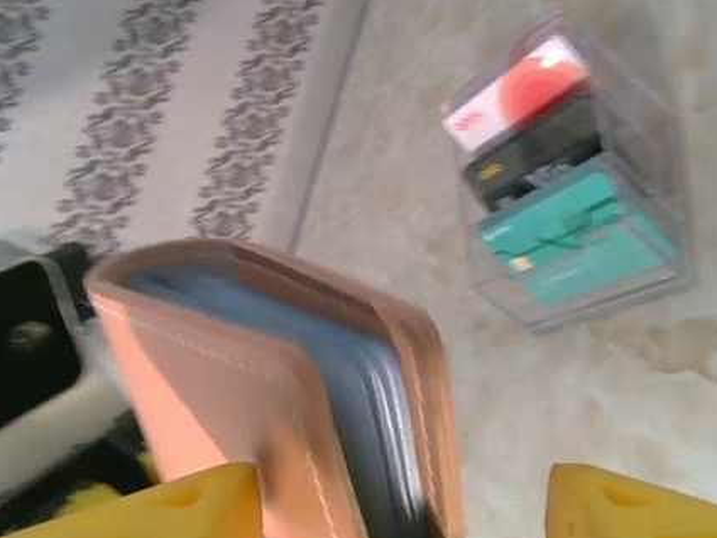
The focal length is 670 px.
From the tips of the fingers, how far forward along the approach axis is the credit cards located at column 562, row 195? around 0.218 m
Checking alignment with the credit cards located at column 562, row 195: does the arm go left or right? right
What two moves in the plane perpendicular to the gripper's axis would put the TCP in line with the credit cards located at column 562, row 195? right by 0.075 m and down by 0.040 m
